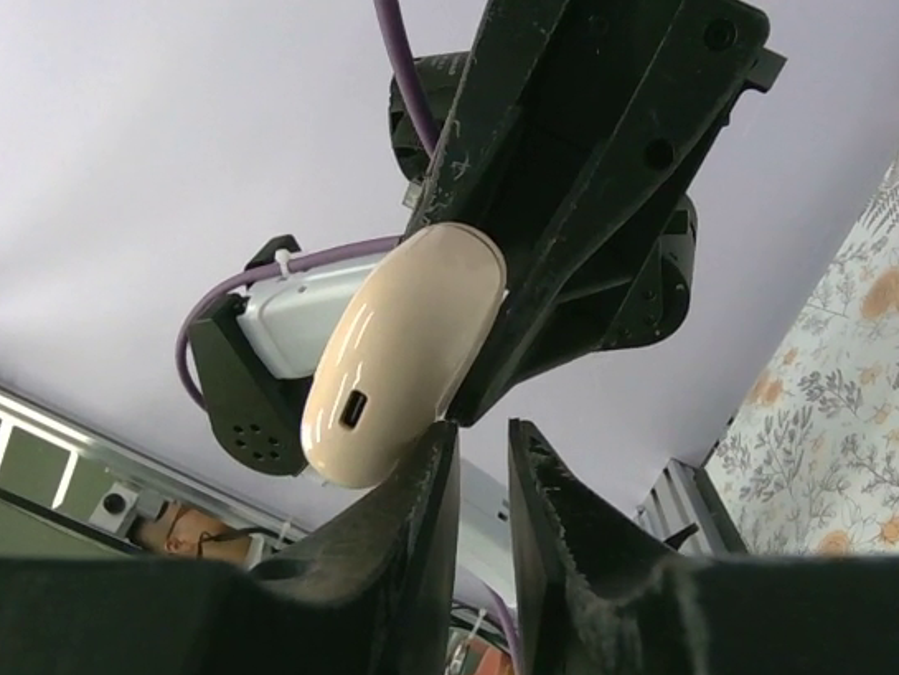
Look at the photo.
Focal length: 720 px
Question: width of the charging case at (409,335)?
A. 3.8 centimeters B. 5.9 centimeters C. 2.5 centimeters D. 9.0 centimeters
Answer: C

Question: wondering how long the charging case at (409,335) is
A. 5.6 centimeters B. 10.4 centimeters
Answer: A

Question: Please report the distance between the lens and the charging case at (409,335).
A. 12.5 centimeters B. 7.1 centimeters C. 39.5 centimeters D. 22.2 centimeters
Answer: A

